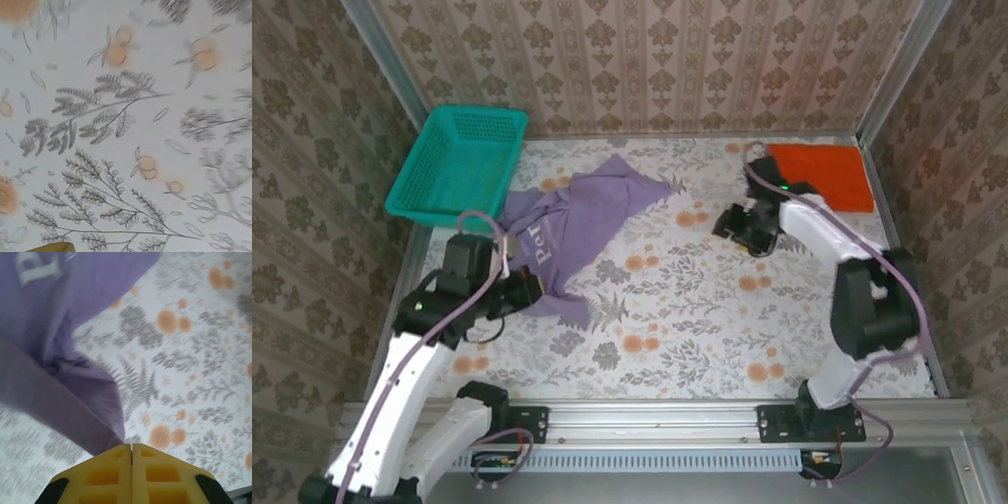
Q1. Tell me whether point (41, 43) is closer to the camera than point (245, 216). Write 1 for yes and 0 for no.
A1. 0

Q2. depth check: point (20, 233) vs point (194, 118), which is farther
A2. point (20, 233)

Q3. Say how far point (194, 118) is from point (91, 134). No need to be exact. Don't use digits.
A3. six centimetres

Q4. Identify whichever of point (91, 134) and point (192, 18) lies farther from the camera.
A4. point (91, 134)

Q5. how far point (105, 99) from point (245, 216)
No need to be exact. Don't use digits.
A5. nine centimetres

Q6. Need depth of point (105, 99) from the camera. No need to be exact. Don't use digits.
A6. twenty-one centimetres

